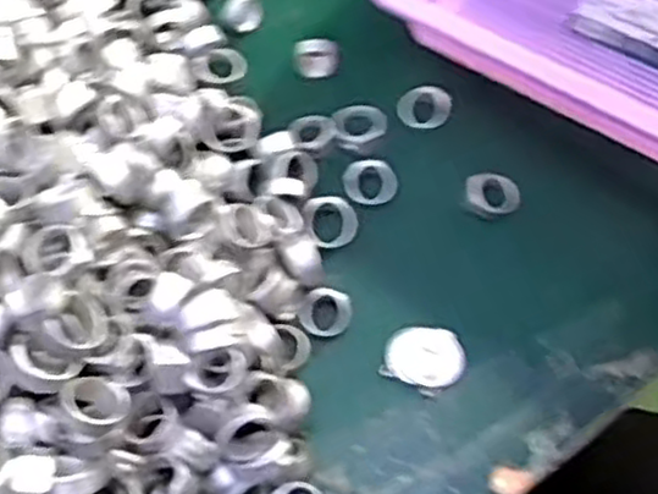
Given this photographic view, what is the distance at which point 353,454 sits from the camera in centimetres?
42.3

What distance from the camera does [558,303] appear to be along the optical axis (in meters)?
0.457

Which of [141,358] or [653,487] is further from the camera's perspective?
[653,487]

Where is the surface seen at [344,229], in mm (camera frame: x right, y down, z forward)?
(9, -10, 464)

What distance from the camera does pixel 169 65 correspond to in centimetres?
47.6

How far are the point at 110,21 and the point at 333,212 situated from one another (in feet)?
0.567

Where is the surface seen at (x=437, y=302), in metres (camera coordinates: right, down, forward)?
(0.057, 0.029, 0.448)

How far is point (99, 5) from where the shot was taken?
1.622ft

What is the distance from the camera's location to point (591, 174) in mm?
481

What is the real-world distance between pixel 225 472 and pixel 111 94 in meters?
0.205

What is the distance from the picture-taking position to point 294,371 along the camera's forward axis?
43.5 cm

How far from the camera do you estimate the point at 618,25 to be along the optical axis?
0.507 m

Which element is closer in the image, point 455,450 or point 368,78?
point 455,450

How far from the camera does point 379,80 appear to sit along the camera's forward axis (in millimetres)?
518

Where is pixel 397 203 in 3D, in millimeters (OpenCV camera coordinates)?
(38, -24, 472)

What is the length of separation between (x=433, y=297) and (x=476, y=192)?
6.4 centimetres

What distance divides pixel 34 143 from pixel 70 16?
10.8 centimetres

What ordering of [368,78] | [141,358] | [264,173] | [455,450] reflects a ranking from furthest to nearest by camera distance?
[368,78] > [264,173] > [455,450] > [141,358]

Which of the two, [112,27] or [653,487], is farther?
[653,487]

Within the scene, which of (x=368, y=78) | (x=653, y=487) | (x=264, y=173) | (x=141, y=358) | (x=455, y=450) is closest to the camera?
(x=141, y=358)

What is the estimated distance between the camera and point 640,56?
0.500 meters

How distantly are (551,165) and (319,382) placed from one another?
0.588 feet

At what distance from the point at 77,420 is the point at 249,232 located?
5.17 inches
